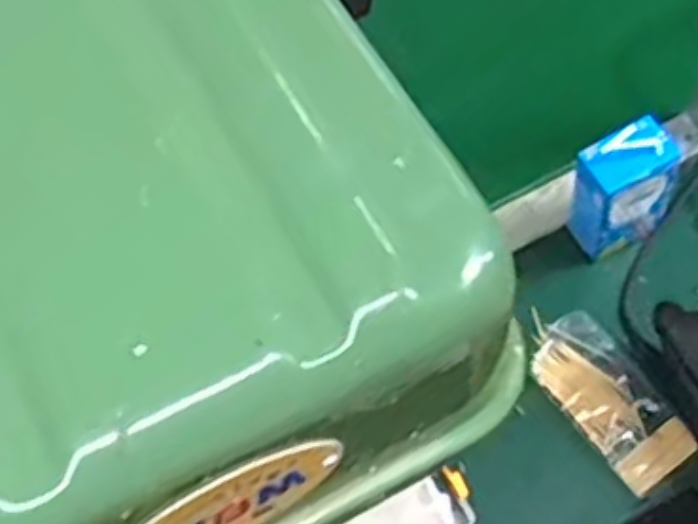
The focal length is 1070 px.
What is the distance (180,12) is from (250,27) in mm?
15

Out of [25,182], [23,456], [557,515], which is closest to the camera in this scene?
[23,456]

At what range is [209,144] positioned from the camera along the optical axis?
0.704 feet

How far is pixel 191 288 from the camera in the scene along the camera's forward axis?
0.197m

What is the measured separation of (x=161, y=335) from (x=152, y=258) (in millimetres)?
16

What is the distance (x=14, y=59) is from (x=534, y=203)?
0.678 metres

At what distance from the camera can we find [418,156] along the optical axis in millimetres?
217

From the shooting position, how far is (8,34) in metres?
0.230

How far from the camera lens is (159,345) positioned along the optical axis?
0.628 feet

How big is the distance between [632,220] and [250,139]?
24.87 inches

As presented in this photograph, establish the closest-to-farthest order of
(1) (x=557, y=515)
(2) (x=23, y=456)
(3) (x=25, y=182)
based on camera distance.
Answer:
1. (2) (x=23, y=456)
2. (3) (x=25, y=182)
3. (1) (x=557, y=515)

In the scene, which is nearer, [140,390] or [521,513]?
[140,390]

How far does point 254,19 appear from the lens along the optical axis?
232 millimetres

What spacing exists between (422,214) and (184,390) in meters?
0.058

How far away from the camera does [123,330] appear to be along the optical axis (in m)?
0.193

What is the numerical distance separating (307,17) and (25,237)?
0.250 feet

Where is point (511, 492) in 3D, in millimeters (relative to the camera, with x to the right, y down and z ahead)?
(117, 166, 752)

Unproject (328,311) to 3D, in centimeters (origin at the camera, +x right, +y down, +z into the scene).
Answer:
(-0.4, 0.9, 19.5)

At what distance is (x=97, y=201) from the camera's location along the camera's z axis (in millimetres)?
207

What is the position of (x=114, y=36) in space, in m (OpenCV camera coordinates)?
(-0.047, -0.045, 0.228)

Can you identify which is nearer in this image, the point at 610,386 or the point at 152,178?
the point at 152,178

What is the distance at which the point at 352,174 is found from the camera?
0.211m

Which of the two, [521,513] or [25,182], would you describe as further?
[521,513]
